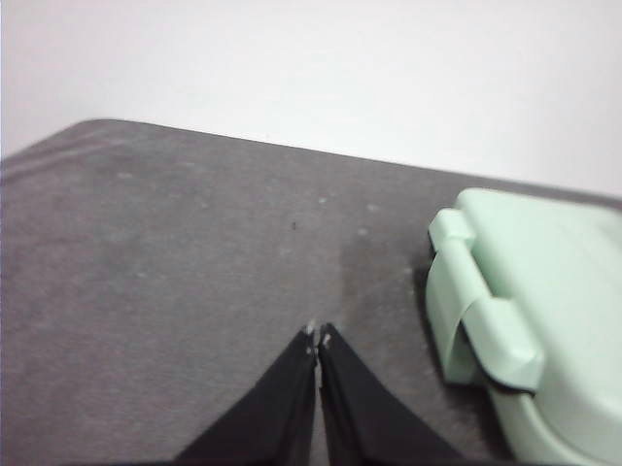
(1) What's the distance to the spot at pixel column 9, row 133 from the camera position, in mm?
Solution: roughly 718 mm
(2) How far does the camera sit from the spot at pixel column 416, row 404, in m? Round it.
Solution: roughly 0.28 m
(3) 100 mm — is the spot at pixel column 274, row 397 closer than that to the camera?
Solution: yes
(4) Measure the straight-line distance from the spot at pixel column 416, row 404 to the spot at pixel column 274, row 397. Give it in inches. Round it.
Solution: roughly 9 in
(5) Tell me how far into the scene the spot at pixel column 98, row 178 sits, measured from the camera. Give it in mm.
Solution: roughly 499 mm
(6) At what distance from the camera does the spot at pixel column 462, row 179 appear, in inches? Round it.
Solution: roughly 27 in
